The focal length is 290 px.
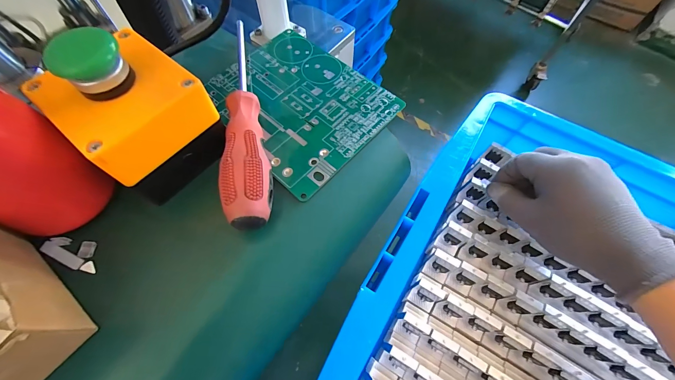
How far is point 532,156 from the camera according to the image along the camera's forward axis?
0.851 feet

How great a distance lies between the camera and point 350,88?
0.813 feet

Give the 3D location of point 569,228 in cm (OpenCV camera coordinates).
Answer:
(18.7, 3.1, 23.2)

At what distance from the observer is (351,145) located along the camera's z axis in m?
0.22

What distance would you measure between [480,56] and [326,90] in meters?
1.69

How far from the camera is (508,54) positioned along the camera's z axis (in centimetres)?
158.9

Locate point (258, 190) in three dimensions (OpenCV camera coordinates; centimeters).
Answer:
(-4.8, 0.0, 17.3)

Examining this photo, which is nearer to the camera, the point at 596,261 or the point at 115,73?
the point at 115,73

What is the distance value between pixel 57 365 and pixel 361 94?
0.859 ft

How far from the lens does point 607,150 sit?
11.79 inches

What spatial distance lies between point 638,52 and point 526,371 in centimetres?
227.0

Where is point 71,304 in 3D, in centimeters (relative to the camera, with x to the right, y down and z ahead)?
(-14.8, 6.3, 16.0)

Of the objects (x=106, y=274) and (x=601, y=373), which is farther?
(x=601, y=373)

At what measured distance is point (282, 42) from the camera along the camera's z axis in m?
0.27

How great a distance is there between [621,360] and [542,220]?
14.1cm

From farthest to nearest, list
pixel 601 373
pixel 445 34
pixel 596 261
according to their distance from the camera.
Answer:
pixel 445 34 > pixel 601 373 > pixel 596 261

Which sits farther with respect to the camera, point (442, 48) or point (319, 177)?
point (442, 48)

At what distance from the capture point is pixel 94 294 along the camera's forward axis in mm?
178

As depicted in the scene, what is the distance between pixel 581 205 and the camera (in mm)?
225

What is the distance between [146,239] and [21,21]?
3.591ft

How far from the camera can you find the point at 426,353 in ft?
0.92

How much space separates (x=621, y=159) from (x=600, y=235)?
0.14 metres

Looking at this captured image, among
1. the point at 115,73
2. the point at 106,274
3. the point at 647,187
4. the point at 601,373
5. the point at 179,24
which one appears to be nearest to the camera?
the point at 115,73
